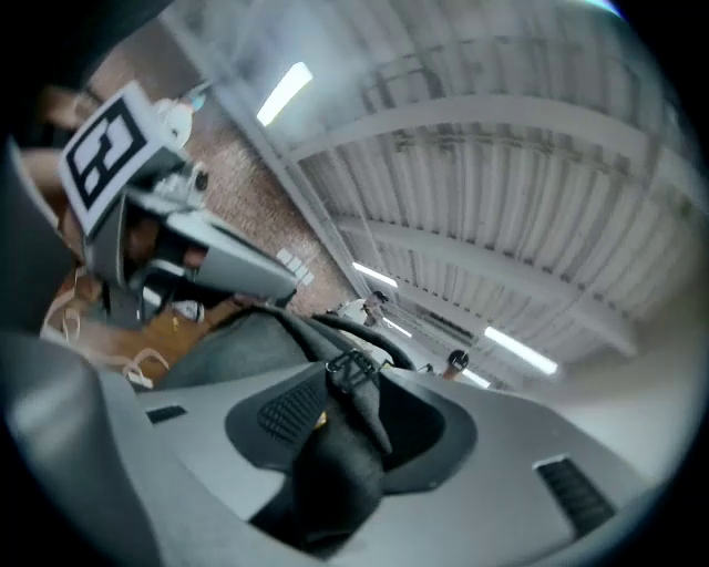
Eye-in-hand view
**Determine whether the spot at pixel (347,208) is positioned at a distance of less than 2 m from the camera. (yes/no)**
no

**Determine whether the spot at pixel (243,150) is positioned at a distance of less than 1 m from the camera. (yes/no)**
no

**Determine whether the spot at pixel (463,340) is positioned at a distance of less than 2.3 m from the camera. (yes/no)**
no

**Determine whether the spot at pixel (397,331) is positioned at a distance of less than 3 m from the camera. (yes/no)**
no

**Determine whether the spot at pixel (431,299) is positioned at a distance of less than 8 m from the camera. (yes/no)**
yes

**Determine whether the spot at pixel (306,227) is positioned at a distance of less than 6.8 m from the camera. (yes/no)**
yes

